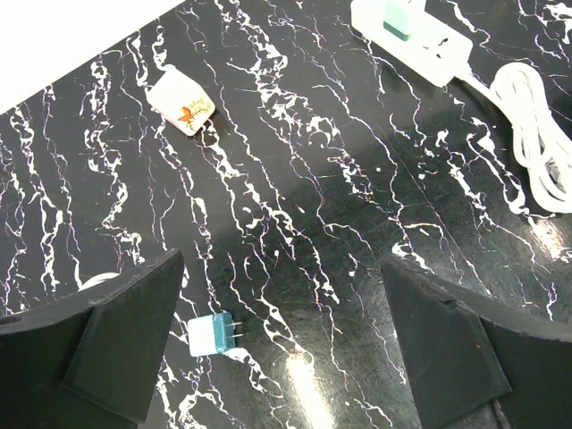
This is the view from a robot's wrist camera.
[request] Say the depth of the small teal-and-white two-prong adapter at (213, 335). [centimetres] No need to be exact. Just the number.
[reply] 38
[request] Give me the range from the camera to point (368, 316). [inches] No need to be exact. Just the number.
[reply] 15
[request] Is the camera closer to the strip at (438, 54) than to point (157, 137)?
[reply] Yep.
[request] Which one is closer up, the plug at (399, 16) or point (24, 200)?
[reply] plug at (399, 16)
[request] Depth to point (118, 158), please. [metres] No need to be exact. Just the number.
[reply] 0.50
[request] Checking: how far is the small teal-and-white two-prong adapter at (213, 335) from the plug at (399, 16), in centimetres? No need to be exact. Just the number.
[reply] 41
